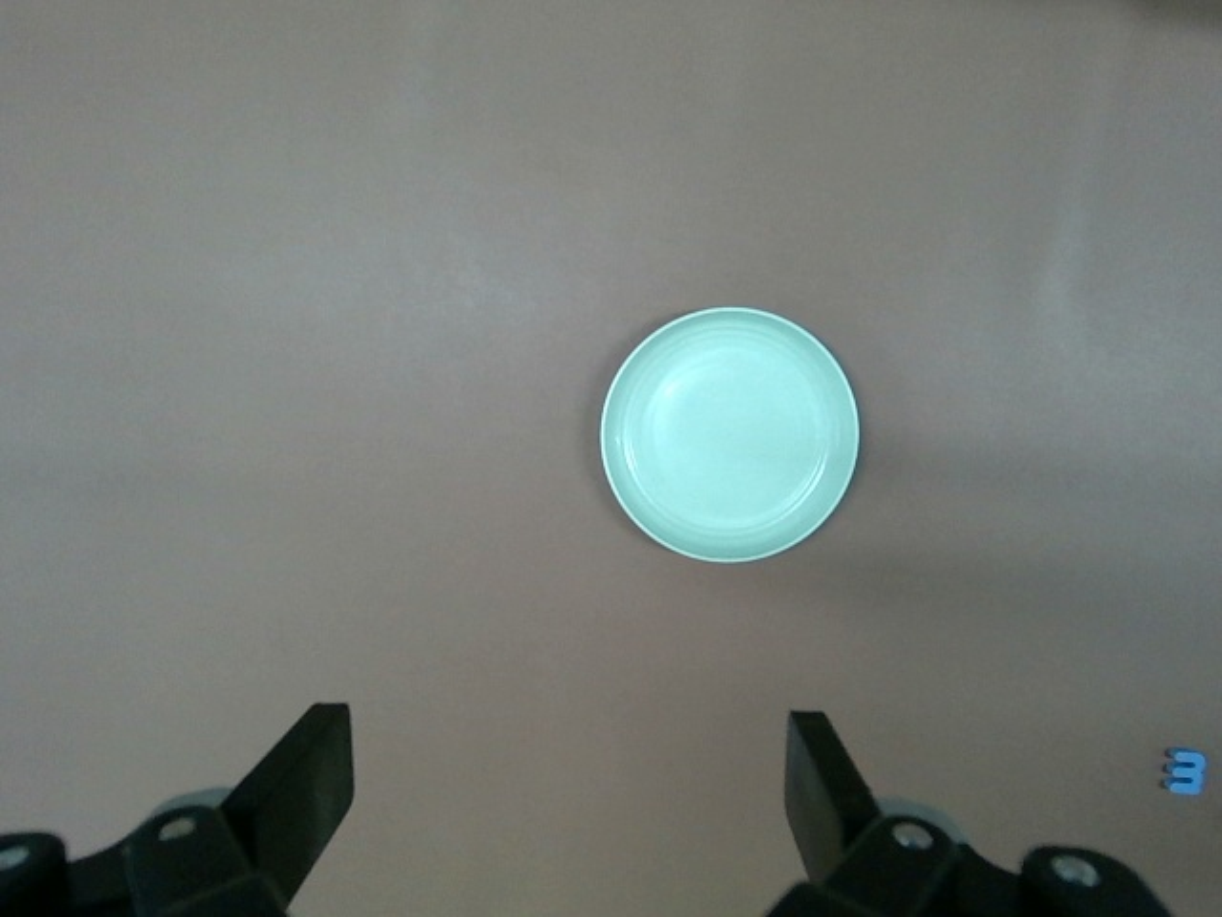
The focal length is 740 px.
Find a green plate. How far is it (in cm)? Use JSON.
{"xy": [732, 434], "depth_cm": 59.9}
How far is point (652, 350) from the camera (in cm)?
58.1
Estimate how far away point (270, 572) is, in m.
0.645
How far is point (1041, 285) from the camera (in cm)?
57.3
